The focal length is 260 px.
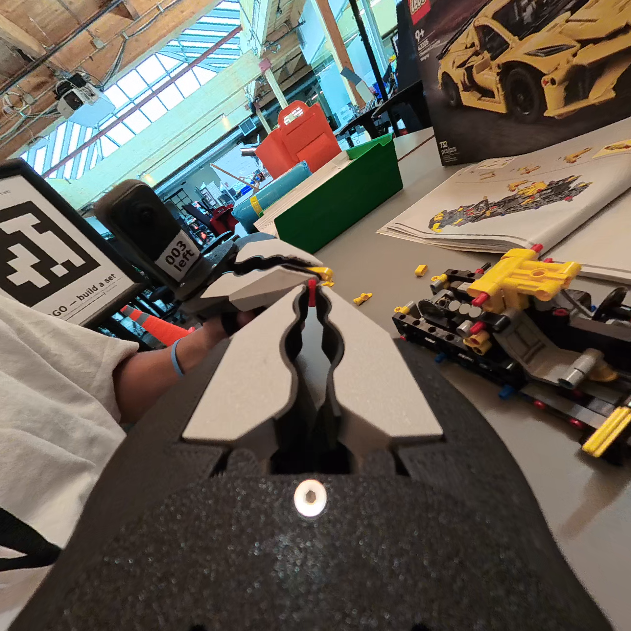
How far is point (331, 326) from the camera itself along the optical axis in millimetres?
102

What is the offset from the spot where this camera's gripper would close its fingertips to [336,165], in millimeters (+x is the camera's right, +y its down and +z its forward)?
(53, -366, 521)

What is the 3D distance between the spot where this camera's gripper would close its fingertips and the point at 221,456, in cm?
10.5

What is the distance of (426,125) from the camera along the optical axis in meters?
1.04

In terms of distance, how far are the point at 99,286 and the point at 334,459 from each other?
2.030 ft

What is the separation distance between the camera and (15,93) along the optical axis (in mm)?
3304

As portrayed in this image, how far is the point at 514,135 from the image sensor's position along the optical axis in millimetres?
374

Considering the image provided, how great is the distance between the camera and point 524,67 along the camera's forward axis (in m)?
0.32

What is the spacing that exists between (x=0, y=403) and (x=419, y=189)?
61.4cm

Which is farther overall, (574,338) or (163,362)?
(163,362)

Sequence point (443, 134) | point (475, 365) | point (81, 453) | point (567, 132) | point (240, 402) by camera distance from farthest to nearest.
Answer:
point (443, 134), point (567, 132), point (81, 453), point (475, 365), point (240, 402)

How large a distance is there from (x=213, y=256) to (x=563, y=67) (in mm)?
429

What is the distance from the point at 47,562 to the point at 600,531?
11.66 inches

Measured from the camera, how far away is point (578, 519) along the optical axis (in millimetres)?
115

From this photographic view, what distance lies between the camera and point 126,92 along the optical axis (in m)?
4.78

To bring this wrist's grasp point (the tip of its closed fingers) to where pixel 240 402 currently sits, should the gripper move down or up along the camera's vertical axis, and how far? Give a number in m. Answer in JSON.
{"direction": "down", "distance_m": 0.039}

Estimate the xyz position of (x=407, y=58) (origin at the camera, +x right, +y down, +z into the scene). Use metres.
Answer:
(0.429, -1.207, 1.241)

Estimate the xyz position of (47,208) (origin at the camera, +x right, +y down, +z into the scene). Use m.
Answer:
(-0.523, -0.208, 0.516)

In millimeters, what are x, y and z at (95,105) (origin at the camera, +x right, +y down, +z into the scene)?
(-2897, -2759, 3480)

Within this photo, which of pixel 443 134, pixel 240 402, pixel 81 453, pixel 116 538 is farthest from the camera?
pixel 443 134

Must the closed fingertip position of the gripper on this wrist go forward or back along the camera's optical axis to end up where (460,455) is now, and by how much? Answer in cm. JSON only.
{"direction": "back", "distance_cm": 9.2}

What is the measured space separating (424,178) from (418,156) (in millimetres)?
190

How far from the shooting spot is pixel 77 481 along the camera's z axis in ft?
0.72

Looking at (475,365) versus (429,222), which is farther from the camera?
(429,222)

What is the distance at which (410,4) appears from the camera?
1.276 ft

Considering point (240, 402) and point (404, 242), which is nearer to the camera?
point (240, 402)

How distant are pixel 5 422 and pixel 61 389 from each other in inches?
2.71
